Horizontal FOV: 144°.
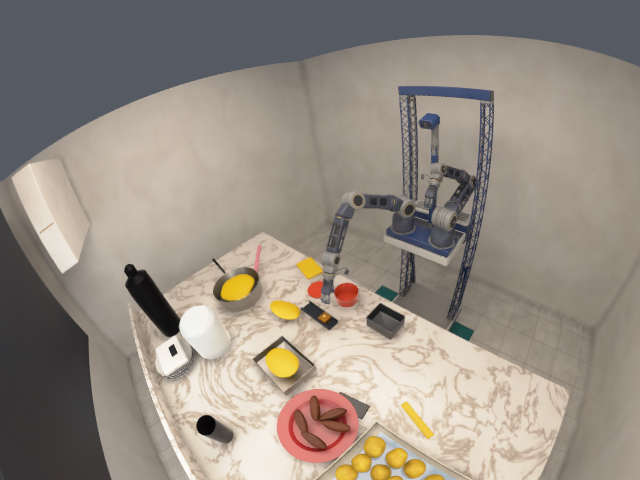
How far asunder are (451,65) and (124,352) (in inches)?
174.20

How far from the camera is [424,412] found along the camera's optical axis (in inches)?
33.94

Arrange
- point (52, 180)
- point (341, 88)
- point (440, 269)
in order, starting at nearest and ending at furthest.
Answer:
point (52, 180), point (341, 88), point (440, 269)

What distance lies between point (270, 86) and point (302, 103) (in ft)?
1.682

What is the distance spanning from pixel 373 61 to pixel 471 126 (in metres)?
1.130

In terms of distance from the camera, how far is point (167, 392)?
3.555 feet

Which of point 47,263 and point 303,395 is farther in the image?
point 47,263

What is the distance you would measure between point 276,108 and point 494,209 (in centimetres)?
256.5

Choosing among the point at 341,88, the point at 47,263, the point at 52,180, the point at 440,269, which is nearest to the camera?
the point at 52,180

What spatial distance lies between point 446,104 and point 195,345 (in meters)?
2.546

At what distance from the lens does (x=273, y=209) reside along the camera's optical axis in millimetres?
3152

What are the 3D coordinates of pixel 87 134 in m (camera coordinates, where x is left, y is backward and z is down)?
(2.021, -1.414, -0.917)

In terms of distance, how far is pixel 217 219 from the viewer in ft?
8.721

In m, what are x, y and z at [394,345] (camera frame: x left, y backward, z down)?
(-0.381, -1.187, 0.539)

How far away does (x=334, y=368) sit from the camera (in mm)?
1143

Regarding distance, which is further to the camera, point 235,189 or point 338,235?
point 235,189

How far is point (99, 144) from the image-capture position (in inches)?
60.29

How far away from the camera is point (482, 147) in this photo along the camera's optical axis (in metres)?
1.203

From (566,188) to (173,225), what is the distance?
3.610 metres

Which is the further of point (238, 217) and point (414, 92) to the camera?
point (238, 217)

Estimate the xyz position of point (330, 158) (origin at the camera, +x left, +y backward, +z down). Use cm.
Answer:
(-13.8, -323.4, -107.4)

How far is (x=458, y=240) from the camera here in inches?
55.22

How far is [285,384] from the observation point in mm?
1101
